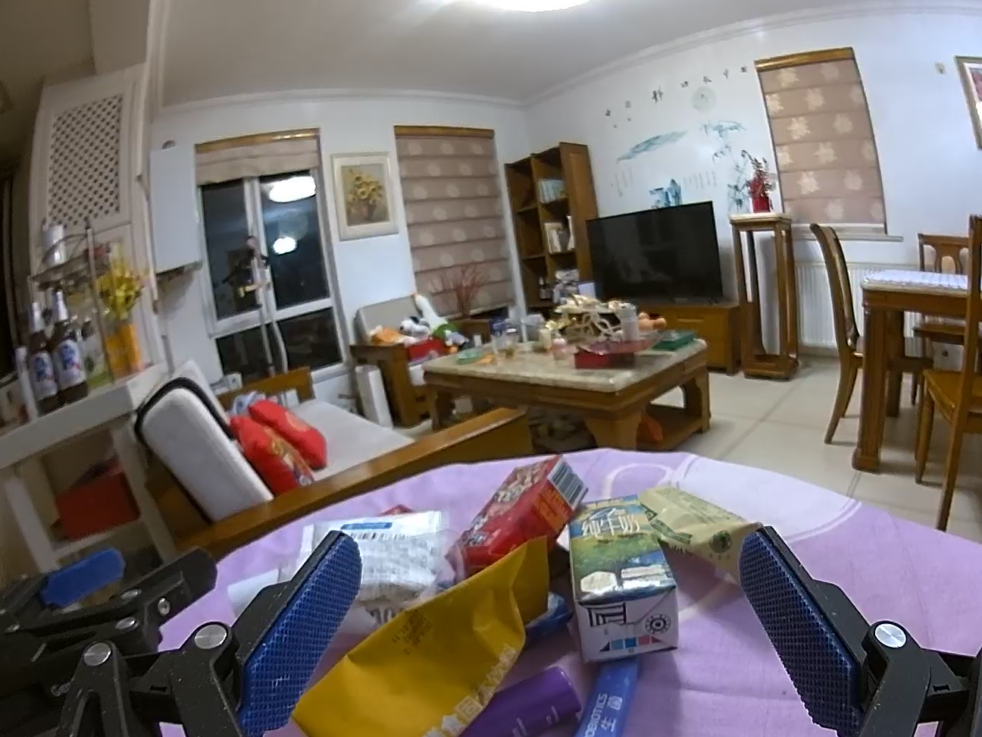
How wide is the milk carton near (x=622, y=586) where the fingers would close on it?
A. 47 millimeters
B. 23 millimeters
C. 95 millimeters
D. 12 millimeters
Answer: A
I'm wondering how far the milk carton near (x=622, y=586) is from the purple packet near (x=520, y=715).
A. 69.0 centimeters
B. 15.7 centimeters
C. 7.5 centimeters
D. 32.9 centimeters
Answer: C
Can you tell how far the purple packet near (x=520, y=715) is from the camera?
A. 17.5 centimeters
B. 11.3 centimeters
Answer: A
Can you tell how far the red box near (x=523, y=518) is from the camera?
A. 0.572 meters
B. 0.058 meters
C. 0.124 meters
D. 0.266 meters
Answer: D
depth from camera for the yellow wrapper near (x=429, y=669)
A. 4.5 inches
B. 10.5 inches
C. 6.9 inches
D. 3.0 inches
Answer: C
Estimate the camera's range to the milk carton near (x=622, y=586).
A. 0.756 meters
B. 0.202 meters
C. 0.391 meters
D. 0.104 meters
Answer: B
